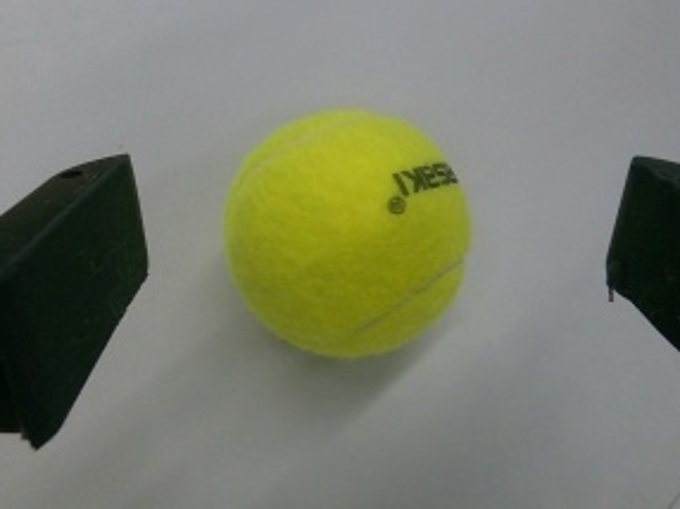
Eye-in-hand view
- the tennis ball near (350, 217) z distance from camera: 11 cm
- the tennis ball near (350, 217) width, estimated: 6 cm
